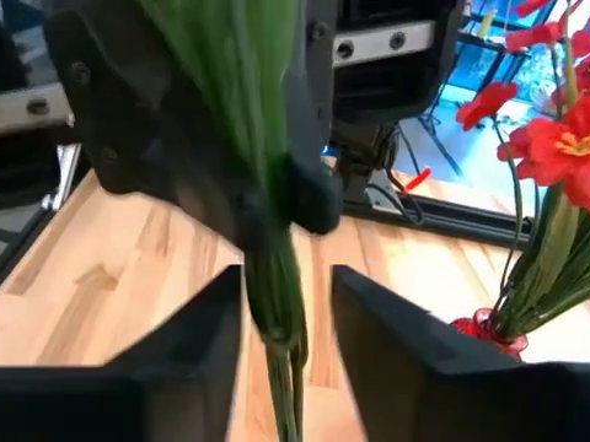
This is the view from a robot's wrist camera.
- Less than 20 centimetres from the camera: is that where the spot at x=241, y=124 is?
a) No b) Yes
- b) Yes
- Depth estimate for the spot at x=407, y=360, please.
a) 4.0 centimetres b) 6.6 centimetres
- b) 6.6 centimetres
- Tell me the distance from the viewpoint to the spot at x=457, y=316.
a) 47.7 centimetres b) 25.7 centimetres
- a) 47.7 centimetres
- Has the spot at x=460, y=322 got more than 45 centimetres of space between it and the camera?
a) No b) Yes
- a) No
